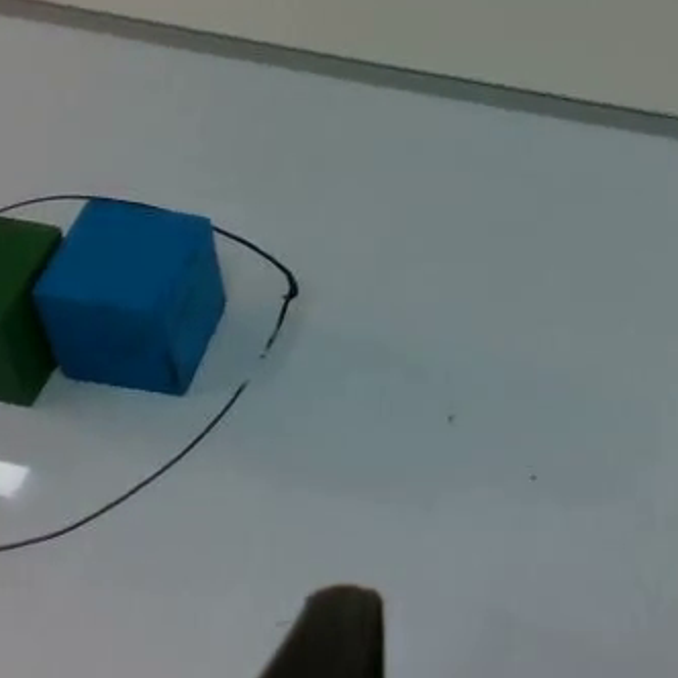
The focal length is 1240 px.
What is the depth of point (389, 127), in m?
0.587
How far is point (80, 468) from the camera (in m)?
0.457
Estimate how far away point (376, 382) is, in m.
0.484
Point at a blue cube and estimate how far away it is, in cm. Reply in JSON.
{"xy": [127, 293], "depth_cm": 44.0}
